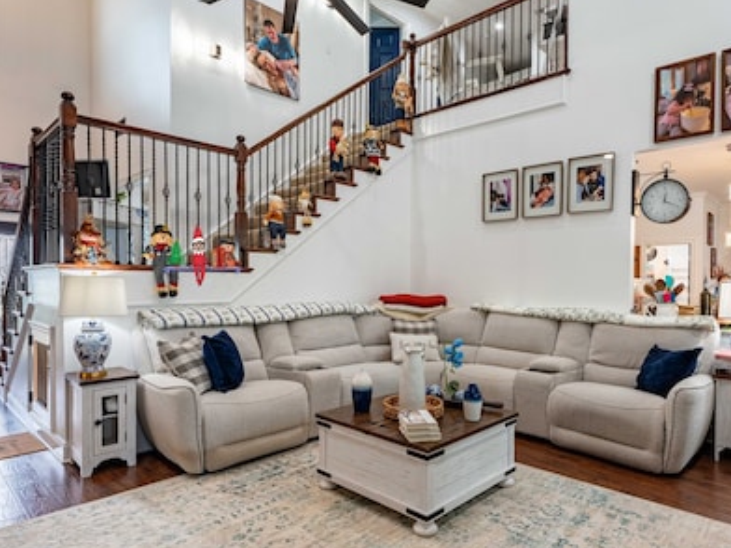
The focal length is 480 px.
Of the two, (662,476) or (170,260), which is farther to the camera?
(170,260)

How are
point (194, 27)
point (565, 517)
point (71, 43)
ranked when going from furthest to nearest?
point (71, 43) → point (194, 27) → point (565, 517)

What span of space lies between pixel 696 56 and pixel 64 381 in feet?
18.5

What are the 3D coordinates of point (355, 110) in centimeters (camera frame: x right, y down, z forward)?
(-10, -241, 730)

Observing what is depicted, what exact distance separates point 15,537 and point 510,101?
5.38 m

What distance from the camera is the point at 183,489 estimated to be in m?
3.07

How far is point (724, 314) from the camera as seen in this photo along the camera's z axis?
340 cm

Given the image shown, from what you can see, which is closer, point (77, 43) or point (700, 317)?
point (700, 317)

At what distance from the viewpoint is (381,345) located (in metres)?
5.19

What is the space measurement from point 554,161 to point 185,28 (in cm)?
463

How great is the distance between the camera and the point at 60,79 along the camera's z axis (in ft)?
24.4

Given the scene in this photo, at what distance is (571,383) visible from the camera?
146 inches

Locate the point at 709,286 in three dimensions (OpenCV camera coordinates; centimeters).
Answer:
(466, 17, 609)

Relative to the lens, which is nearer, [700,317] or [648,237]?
[700,317]

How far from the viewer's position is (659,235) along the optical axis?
6.82m

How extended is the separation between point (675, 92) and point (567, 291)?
202cm

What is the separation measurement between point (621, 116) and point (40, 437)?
5741mm

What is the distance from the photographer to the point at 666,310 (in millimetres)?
4085

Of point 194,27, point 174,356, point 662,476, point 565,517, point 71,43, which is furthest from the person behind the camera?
point 71,43

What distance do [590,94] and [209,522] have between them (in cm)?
475

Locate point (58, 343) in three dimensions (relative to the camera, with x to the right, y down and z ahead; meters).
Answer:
(-2.20, 0.52, 3.75)

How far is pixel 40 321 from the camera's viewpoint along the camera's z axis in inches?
167

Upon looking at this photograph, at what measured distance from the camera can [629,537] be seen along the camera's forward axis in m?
2.29
